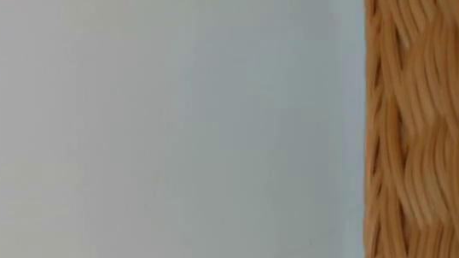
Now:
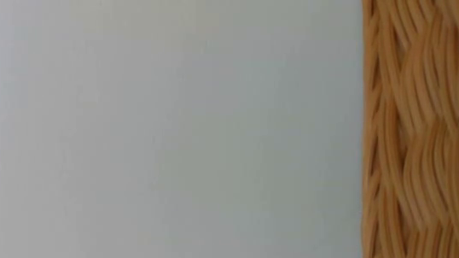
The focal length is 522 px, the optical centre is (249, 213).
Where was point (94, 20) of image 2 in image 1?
[52, 192]
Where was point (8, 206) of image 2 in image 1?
out of view
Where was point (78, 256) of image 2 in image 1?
out of view
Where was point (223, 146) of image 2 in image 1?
out of view
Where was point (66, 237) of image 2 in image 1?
out of view
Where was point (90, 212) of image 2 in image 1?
out of view
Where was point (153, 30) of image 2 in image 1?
[100, 192]
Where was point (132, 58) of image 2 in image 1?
[84, 216]
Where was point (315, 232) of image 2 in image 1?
out of view
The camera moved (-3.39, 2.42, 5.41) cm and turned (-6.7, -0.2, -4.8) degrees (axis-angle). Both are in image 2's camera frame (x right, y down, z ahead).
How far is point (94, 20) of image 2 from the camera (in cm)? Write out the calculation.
Same point in image 1: (52, 192)
Lens distortion: small
Corrected for the turn = (52, 192) rotated by (6.7, 0.2, 4.8) degrees = (56, 114)
Parallax in y = 114 - 20 = 94 px
Pixels from centre = 114 - 213 = -99 px
Depth = (focal length · move down - pixels from centre · move ahead) / parallax = (522 · 2.42 - (-99) · 5.41) / 94 = (1263.24 - (-535.59)) / 94 = 1798.83 / 94 = 19.1 cm
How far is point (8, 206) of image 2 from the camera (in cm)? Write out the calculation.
Same point in image 1: out of view, so can't triangulate
Depth ≈ 18.3 cm
